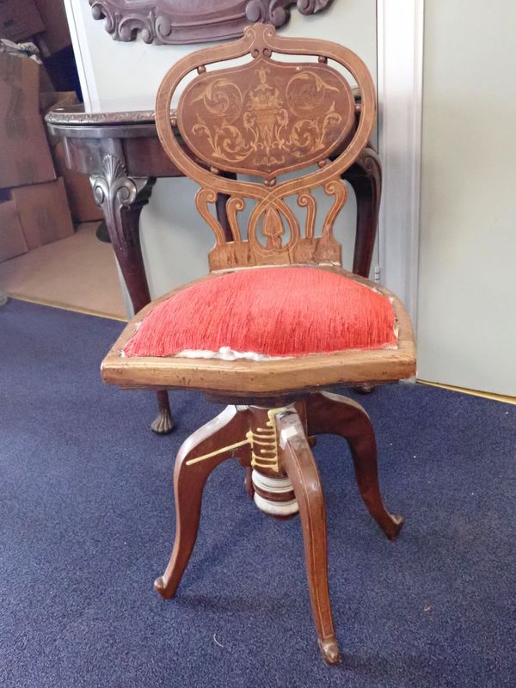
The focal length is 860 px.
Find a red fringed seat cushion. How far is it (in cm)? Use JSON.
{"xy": [268, 316], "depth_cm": 124.4}
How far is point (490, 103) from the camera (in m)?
1.677
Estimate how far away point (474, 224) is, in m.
1.798
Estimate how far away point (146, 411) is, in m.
2.013
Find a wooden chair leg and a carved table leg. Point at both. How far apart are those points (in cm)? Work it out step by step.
Wooden chair leg: pixel (310, 525), depth ≈ 127.6 cm
Carved table leg: pixel (127, 242), depth ≈ 165.6 cm
Difference in the image plane ≈ 57.3 cm
Depth difference = 165.6 - 127.6 = 38.0 cm
Total distance = √(difference in the image plane² + depth difference²) = √(57.3² + 38.0²) = 68.8 cm
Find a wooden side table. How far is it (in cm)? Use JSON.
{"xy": [136, 174], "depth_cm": 158.8}
